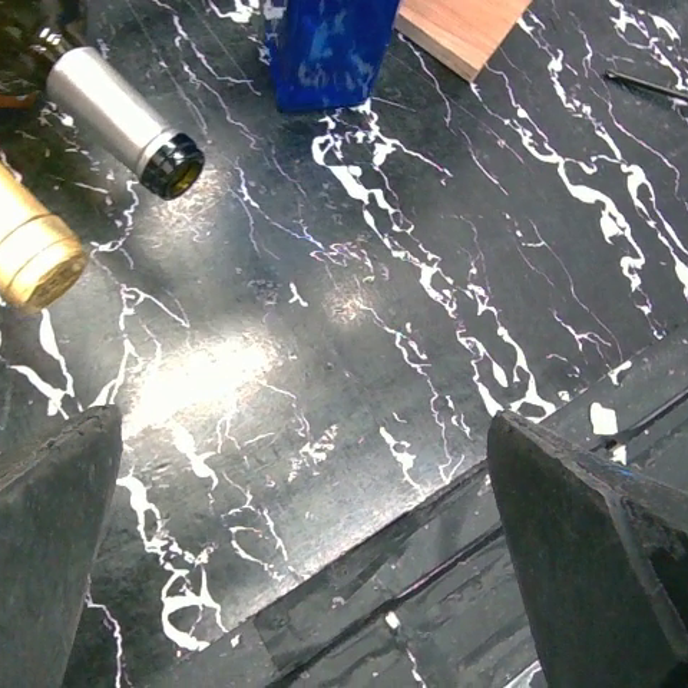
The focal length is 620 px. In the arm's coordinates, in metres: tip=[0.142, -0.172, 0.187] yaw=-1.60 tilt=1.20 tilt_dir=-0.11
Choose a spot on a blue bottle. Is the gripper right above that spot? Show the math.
Blue bottle: at (328, 36)
Where the gripper would land: (229, 490)
Gap right in the image ≈ 0.035 m
Gap up in the image ≈ 0.233 m
Image right, in the arm's axes = (cos(yaw), sin(yaw)) = (cos(-1.60), sin(-1.60)) = (-0.029, -1.000)
Image up, in the arm's axes = (-sin(yaw), cos(yaw)) = (1.000, -0.029)
Move = gap right · image right + gap up · image up = 0.035 · (-0.029, -1.000) + 0.233 · (1.000, -0.029) = (0.232, -0.042) m
New position = tip + move = (0.142, -0.172) + (0.232, -0.042) = (0.374, -0.214) m
Length of the move = √(0.232² + (-0.042)²) = 0.236 m
Lined up (within 0.02 m)? 0.236 ≥ 0.02, so no
